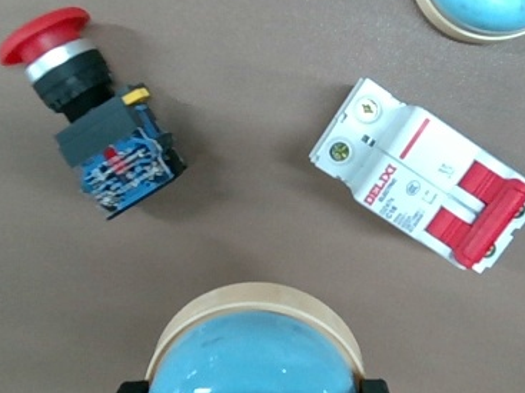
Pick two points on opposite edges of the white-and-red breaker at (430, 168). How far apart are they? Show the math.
True span ~ 3.4 cm
Endpoints: (394, 224), (455, 132)
Span in pixels = sqrt((455 - 394)**2 + (224 - 132)**2) = 110 px
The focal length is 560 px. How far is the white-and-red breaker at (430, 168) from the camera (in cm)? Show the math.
Distance = focal length * true span / span in pixels = 560 * 3.4 / 110 = 17.3 cm
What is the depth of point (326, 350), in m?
0.141
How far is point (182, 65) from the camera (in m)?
0.232
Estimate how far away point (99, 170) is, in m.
0.213
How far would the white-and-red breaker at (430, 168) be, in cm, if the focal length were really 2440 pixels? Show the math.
Distance = focal length * true span / span in pixels = 2440 * 3.4 / 110 = 75.4 cm
